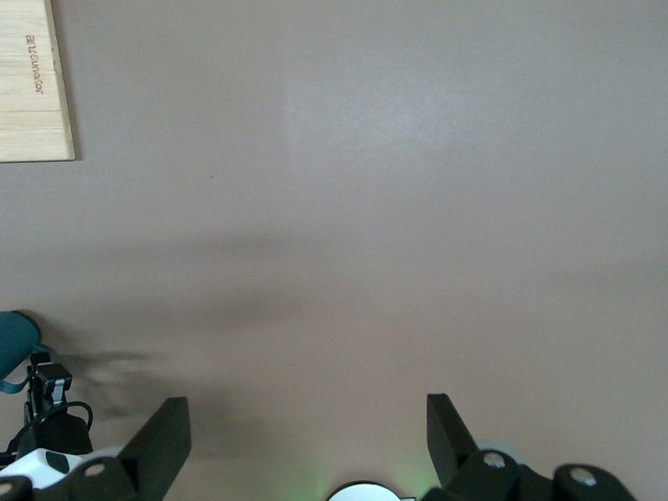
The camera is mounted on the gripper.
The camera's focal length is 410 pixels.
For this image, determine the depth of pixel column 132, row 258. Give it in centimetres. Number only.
59
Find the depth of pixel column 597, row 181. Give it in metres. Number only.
0.59
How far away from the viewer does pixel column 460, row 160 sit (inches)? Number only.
23
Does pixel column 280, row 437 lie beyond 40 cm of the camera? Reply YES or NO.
YES
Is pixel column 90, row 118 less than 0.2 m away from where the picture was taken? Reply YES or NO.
NO
